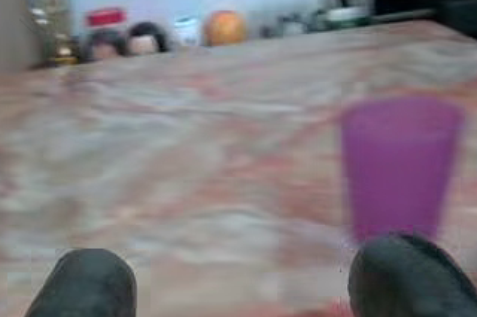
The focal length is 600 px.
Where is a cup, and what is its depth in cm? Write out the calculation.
Position in the image: (395, 192)
Edges: (345, 168), (452, 168)
Span in pixels = 452 − 345 = 107 px
Real span ≈ 6.0 cm
Distance from the camera = focal length × real span / span in pixels = 600 × 6.0 / 107 = 33.6 cm
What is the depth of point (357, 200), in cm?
36.7
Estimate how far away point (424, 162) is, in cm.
33.4
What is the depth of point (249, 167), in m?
0.528
